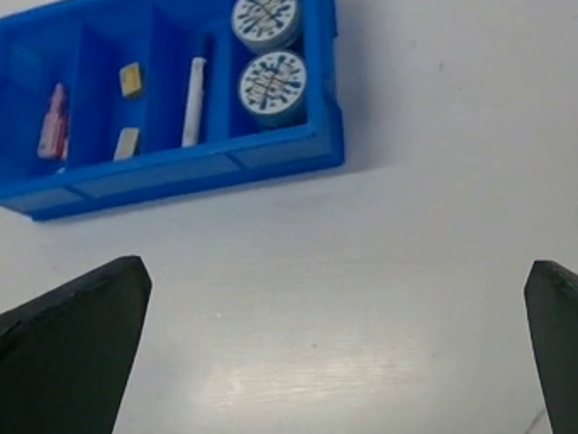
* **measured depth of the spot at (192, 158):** 55.0 centimetres
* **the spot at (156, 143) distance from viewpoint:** 61.9 centimetres
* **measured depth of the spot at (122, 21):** 68.0 centimetres
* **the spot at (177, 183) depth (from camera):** 61.0 centimetres
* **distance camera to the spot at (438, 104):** 56.9 centimetres
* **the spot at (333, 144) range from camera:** 55.9 centimetres
